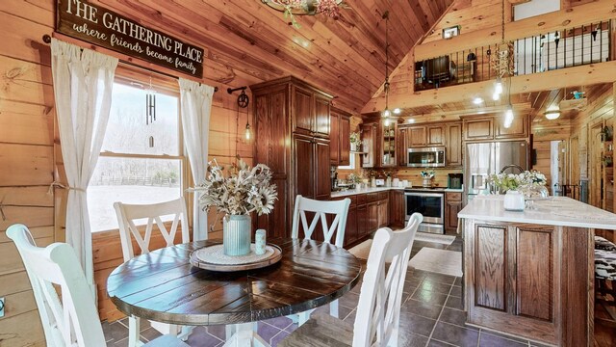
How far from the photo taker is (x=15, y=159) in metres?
1.90

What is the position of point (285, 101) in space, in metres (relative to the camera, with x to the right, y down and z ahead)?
(-0.27, -0.84, 3.33)

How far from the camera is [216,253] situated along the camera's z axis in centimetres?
157

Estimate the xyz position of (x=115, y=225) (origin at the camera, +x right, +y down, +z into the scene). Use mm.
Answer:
(-1669, 448, 2459)

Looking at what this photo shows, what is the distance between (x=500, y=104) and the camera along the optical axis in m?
5.39

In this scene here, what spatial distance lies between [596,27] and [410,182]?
13.3ft

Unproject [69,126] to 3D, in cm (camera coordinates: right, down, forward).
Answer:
(-172, -34, 204)

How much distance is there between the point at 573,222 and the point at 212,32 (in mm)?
3525

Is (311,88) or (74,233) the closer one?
(74,233)

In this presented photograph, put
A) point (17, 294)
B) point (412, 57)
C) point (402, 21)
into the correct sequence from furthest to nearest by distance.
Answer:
point (412, 57), point (402, 21), point (17, 294)

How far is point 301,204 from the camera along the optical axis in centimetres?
246

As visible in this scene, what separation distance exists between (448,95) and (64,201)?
18.9 ft

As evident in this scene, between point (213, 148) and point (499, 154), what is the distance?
5151 mm

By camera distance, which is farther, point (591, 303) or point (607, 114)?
point (607, 114)

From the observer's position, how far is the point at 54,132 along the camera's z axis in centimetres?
207

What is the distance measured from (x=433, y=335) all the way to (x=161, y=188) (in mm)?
2752

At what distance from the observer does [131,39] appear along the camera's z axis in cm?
238

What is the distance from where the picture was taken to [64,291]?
0.70 metres

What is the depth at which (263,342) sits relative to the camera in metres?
1.60

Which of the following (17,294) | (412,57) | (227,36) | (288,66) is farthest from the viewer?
(412,57)

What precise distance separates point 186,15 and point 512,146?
5663 millimetres

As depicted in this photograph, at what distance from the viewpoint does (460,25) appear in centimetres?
605

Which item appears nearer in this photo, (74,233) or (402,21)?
(74,233)
